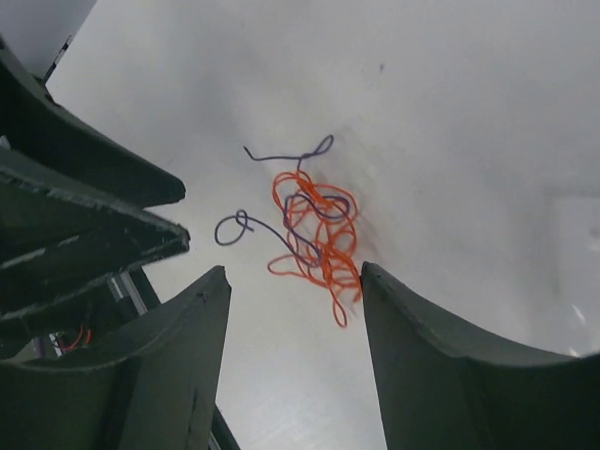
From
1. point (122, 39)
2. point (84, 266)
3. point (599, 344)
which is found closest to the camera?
point (84, 266)

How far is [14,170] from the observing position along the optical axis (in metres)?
0.139

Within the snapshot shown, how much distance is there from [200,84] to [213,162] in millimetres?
70

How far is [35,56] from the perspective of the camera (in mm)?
498

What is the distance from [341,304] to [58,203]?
187mm

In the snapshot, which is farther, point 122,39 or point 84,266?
point 122,39

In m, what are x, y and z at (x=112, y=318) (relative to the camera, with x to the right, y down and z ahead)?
(-0.181, 0.090, 0.382)

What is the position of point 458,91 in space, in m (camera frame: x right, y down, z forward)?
(0.098, -0.083, 0.246)

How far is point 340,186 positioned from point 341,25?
0.379 ft

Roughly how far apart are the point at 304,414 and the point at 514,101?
0.251m

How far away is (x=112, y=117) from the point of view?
0.399m

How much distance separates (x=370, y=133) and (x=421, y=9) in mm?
84

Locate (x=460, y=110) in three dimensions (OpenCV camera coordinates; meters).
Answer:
(0.099, -0.070, 0.245)

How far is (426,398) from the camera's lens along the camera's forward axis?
0.076 m

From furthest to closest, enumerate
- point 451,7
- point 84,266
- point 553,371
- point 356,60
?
point 356,60 > point 451,7 > point 84,266 > point 553,371

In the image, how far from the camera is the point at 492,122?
0.778 feet

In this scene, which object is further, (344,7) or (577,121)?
(344,7)

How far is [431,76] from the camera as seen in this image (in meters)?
0.254

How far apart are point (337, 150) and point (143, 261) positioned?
15.8 centimetres

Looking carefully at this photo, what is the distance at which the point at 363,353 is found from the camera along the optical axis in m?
0.272

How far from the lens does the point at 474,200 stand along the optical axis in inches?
9.48

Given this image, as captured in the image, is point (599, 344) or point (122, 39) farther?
point (122, 39)

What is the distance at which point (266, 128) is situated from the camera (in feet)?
1.021
